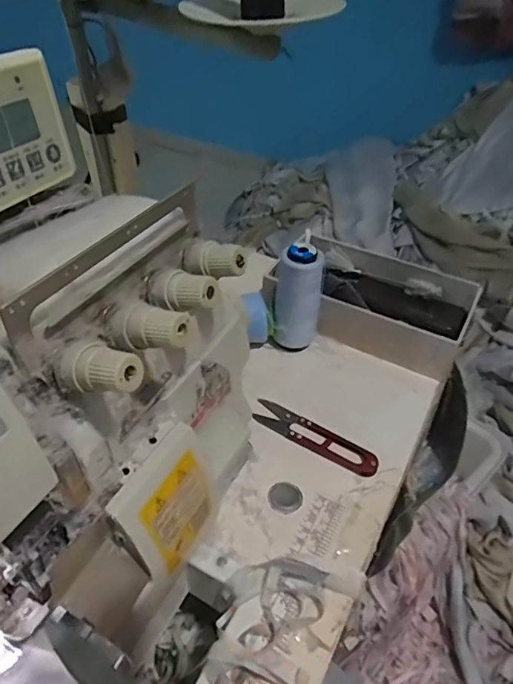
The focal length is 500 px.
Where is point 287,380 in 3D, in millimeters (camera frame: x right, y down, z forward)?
(30, 37, 488)

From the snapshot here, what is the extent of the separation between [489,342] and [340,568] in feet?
3.860

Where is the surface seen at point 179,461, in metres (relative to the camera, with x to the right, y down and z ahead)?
(-0.047, 0.072, 0.305)

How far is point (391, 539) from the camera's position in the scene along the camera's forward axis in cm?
51.7

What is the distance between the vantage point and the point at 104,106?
57.2 centimetres

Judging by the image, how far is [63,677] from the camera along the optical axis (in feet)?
0.668

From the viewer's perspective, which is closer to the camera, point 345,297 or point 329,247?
point 345,297

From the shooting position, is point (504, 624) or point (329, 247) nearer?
point (329, 247)

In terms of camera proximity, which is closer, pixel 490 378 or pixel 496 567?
pixel 496 567

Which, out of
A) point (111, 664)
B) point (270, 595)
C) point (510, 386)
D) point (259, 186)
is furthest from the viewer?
point (259, 186)

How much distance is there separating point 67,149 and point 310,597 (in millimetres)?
327

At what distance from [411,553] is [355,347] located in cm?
41.5

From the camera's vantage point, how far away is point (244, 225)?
80.65 inches

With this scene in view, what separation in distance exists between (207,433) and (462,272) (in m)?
1.282

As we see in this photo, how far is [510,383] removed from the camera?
128.2cm

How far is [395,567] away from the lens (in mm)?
757

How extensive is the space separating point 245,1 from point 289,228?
60.75 inches

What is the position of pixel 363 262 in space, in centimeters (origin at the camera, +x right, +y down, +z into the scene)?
(12.4, -9.2, 58.5)

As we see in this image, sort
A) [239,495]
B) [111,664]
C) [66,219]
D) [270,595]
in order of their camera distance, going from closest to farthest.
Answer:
[111,664] < [66,219] < [270,595] < [239,495]

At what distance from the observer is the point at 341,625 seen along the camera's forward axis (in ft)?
1.082

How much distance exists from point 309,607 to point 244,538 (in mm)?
65

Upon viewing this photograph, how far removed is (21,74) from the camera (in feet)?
0.871

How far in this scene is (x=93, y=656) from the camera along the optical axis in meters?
0.214
